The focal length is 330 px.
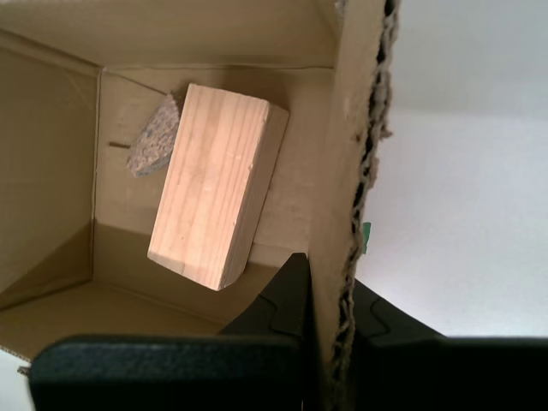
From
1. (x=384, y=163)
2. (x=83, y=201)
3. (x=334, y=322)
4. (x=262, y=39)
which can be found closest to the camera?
(x=334, y=322)

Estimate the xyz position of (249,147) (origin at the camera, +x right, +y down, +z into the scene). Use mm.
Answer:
(-17, -36, 203)

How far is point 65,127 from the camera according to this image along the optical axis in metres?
0.269

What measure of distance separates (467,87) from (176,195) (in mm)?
194

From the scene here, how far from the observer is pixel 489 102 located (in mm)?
195

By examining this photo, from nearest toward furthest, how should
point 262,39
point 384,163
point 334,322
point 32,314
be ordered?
point 334,322 → point 262,39 → point 384,163 → point 32,314

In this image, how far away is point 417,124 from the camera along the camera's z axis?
21.0cm

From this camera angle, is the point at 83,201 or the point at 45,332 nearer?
the point at 45,332

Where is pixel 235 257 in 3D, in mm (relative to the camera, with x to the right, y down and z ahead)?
(-29, 33, 223)

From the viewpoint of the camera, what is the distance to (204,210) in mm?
216

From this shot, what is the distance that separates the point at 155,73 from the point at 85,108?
2.82 inches

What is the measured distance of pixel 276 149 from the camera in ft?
0.744

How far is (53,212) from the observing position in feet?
0.886

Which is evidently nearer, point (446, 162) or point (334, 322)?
point (334, 322)

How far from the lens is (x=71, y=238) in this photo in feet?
0.949

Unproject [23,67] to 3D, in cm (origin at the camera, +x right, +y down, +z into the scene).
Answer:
(-17.9, -9.9, 23.3)

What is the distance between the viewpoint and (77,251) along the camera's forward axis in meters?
0.297

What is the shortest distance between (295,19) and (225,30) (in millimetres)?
46

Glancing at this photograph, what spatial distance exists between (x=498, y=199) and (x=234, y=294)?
191 mm

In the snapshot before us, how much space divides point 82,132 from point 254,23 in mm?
198

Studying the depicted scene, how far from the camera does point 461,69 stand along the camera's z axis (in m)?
0.198

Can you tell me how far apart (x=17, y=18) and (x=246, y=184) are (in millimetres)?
168

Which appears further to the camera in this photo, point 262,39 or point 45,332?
point 45,332
